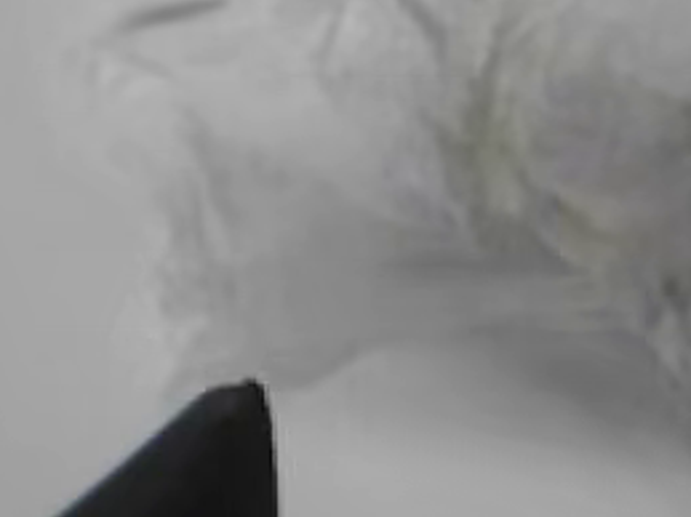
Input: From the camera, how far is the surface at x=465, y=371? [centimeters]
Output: It's roughly 16.1 cm from the lens.
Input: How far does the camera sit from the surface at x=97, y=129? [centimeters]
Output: It's roughly 16.8 cm from the lens.
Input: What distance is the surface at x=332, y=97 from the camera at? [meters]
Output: Its depth is about 0.148 m.
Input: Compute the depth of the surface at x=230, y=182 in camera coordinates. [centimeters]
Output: Approximately 15.8 cm.
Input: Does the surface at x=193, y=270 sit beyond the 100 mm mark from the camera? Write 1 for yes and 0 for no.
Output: 1
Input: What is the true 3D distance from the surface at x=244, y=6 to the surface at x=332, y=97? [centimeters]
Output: They're about 1.6 cm apart.
